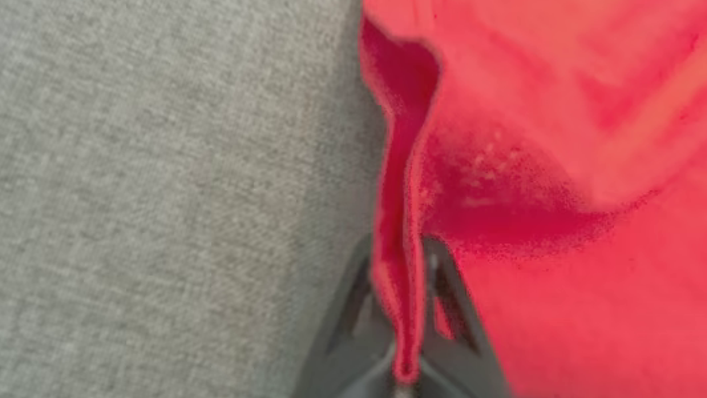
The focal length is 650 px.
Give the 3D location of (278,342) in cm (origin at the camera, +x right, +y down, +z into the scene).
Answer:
(-1.1, 2.2, 10.0)

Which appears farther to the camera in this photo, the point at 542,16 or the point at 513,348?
the point at 542,16

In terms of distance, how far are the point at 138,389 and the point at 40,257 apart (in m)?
0.023

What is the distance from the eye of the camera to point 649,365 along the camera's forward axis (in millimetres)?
128

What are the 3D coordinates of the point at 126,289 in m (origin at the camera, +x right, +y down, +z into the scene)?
(-0.032, 0.013, 0.094)

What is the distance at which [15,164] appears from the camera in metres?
0.094

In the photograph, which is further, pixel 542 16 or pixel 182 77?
pixel 542 16

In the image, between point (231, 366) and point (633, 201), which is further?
point (633, 201)

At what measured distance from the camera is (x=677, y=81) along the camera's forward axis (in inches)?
6.84

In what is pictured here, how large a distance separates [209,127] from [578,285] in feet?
0.259

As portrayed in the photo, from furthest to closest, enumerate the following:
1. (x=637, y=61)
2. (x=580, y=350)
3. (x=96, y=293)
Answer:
(x=637, y=61) → (x=580, y=350) → (x=96, y=293)

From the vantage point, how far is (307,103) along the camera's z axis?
12.0 cm

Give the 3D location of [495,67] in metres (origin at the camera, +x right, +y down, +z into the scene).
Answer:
(0.030, -0.028, 0.139)

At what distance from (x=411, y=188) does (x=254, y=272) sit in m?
0.029

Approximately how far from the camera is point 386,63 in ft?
0.416

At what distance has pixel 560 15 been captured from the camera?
0.531 feet

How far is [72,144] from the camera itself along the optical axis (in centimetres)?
9.9

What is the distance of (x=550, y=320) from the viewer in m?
0.122

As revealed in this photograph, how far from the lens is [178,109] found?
0.356ft

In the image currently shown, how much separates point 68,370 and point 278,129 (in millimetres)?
51

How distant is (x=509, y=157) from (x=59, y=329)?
0.081 meters

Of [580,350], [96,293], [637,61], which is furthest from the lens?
[637,61]

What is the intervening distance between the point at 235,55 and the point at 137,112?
2.2cm
